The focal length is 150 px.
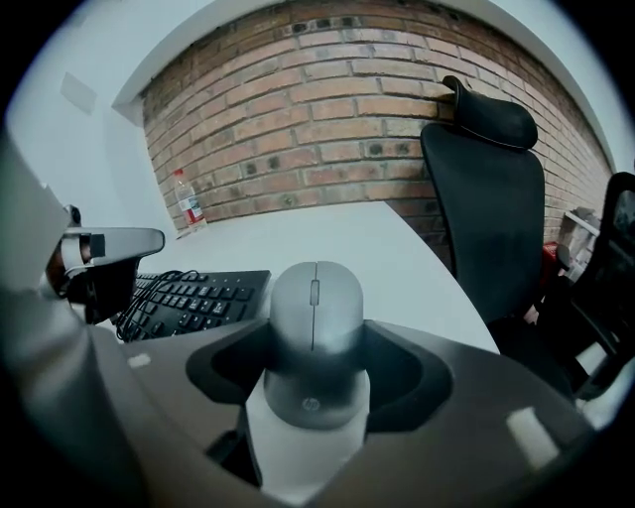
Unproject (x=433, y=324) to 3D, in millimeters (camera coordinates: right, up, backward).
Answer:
(105, -67, -108)

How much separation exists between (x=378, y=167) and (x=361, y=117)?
141mm

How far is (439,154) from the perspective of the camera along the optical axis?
0.21m

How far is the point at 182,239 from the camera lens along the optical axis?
0.43m

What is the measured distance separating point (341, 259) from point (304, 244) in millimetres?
82

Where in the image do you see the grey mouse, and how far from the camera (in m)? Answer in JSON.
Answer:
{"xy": [316, 313], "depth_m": 0.080}

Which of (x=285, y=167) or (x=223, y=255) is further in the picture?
(x=285, y=167)

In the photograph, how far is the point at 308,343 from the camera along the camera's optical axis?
74mm

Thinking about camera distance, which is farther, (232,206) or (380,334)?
(232,206)

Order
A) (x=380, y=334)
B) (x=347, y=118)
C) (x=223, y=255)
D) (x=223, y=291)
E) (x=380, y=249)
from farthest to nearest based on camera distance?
(x=347, y=118) > (x=223, y=255) > (x=380, y=249) > (x=223, y=291) > (x=380, y=334)

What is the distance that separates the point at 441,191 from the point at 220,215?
26.08 inches

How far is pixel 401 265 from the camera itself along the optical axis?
180mm

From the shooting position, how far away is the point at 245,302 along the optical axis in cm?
12.7

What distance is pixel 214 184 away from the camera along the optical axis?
0.44 meters

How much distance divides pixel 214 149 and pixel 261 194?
22.8 centimetres

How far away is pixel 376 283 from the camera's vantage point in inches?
6.47

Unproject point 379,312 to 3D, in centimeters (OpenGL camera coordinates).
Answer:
(6.0, -5.9, -13.3)

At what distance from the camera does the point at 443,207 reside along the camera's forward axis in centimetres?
23.4
